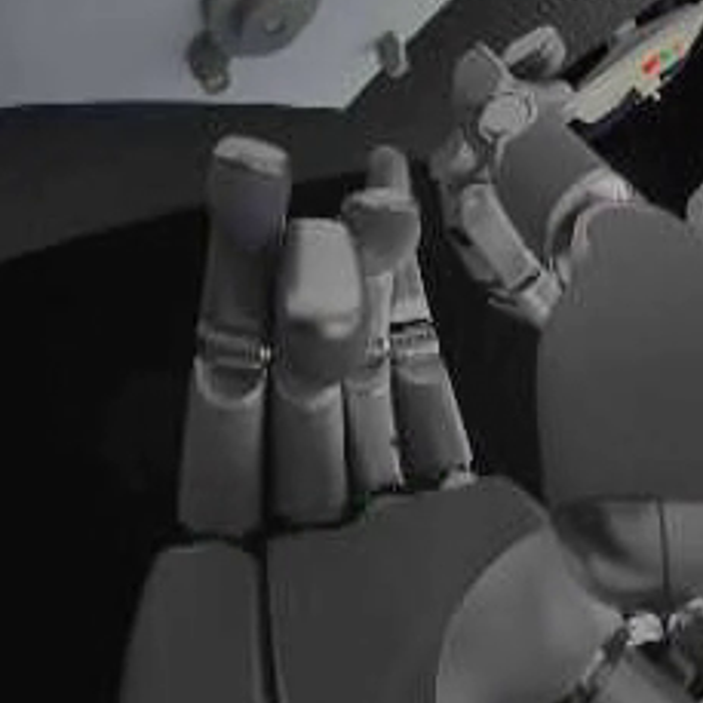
Not the pixel distance, the real one: how far is the surface at (330, 102) from the surface at (139, 182) (centimeters)? 15.4 cm
Using depth, how far is the surface at (425, 75) from the surface at (155, 185) (centimeters)? About 24.9 cm, straight-line.
Camera-to-surface at (139, 182) range (centimeters)? It's about 27.3 cm away.
